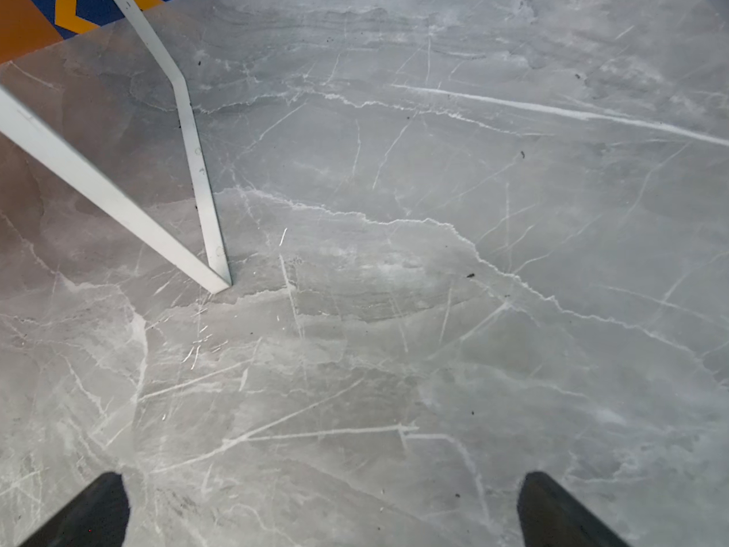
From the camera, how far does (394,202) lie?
237 mm

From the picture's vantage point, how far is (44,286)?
26.0cm

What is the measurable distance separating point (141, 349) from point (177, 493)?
3.27 inches

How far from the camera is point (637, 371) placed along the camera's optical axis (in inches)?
7.14

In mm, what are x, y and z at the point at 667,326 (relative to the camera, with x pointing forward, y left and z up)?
(187, -134, -22)

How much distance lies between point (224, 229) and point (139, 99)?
0.174m

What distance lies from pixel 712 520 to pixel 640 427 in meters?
0.034

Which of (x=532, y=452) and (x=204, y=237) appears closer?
(x=532, y=452)

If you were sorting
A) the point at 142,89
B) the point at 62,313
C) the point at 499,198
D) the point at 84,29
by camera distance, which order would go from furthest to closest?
the point at 84,29
the point at 142,89
the point at 62,313
the point at 499,198

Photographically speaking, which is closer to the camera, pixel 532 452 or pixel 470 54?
pixel 532 452

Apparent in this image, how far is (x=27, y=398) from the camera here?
22.6 cm

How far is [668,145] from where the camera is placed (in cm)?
22.3

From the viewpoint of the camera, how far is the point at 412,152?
25.0 centimetres

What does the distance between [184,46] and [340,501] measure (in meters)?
0.374

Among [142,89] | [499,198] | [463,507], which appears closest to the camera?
[463,507]

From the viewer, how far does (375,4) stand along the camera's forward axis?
1.036 ft

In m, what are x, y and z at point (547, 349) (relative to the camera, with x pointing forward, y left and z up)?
(0.191, -0.085, -0.033)

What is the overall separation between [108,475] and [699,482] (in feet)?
0.677

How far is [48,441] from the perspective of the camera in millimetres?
213

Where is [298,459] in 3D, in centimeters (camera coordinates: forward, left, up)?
(18.8, 3.4, -8.5)

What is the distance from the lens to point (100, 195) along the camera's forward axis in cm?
14.5

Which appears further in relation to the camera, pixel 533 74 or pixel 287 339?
pixel 533 74

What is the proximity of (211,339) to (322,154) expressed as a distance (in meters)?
0.134
